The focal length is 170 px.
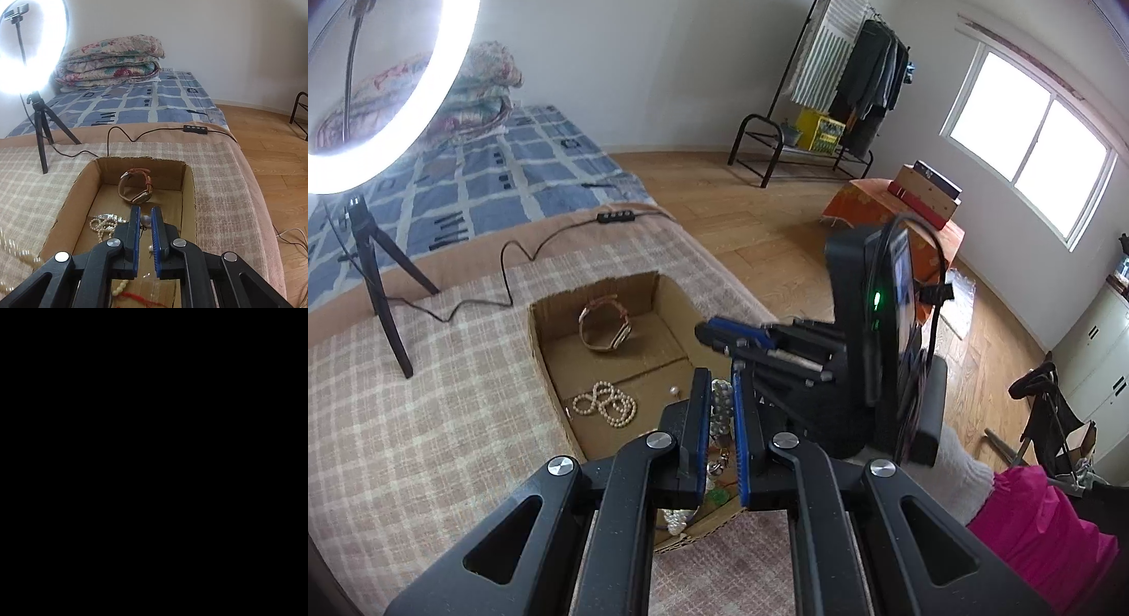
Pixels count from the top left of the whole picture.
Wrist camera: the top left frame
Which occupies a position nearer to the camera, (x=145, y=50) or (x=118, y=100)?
(x=118, y=100)

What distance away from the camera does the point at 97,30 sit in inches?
43.98

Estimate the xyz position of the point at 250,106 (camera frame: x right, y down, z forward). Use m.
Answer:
(1.000, -0.512, 1.479)

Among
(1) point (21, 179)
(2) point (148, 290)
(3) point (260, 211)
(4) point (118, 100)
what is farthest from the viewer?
(4) point (118, 100)

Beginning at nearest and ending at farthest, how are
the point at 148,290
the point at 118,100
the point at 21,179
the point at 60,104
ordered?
1. the point at 148,290
2. the point at 21,179
3. the point at 118,100
4. the point at 60,104

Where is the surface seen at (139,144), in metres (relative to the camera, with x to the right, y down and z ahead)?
(-0.035, -0.023, 0.415)

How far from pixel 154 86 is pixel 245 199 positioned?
805 mm

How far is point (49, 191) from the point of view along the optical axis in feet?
0.98

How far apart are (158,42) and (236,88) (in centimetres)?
88.1

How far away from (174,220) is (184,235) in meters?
0.04

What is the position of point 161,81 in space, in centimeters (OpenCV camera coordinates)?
(5.3, -48.4, 103.1)

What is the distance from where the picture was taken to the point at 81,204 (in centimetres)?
23.8

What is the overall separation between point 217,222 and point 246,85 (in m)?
1.59

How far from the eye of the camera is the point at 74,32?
3.632 ft

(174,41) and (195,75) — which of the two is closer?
(174,41)

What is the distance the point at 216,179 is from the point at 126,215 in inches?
7.15

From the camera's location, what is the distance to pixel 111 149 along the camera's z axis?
40.5 cm

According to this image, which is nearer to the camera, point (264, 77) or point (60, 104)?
point (60, 104)

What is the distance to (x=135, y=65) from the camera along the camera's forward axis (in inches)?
36.89

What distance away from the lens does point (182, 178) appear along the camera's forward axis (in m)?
0.28

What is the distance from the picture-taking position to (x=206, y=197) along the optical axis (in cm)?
27.7

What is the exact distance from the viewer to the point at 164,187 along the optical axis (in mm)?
290

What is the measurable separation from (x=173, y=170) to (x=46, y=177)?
0.970ft
